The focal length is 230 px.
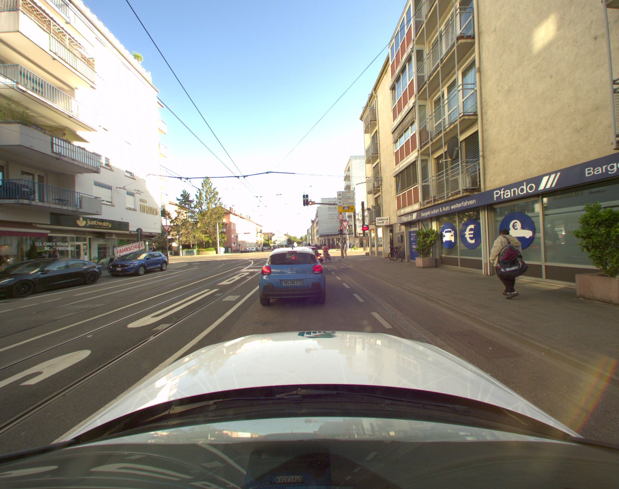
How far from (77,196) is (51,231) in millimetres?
2566

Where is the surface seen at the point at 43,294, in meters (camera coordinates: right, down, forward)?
(-11.40, 2.15, 9.78)

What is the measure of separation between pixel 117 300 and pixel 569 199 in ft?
50.9

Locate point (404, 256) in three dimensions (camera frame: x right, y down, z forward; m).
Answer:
(6.04, 0.88, 15.45)

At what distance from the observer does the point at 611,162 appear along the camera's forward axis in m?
4.55

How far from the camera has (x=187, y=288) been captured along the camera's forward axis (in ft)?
28.8

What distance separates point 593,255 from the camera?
4.59 meters

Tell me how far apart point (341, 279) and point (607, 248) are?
7360mm

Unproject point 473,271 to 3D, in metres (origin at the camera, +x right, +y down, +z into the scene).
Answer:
(6.23, 1.10, 9.03)

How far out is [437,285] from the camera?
7.11 metres

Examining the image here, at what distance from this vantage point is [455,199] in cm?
921

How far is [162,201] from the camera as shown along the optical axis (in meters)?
26.0

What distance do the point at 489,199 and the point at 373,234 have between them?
1557cm

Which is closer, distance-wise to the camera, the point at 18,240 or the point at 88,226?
the point at 18,240

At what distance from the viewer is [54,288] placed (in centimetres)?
1034

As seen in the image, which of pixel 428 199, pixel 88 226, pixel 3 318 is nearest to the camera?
pixel 3 318

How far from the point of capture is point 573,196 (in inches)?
293

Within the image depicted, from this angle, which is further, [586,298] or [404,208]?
[404,208]

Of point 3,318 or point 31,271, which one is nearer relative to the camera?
point 3,318

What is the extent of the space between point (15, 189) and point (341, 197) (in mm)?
21149

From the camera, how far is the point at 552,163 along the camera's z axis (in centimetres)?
605

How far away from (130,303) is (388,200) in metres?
16.3

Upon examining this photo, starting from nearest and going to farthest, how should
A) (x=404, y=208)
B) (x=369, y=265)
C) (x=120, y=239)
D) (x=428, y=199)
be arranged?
1. (x=428, y=199)
2. (x=404, y=208)
3. (x=369, y=265)
4. (x=120, y=239)
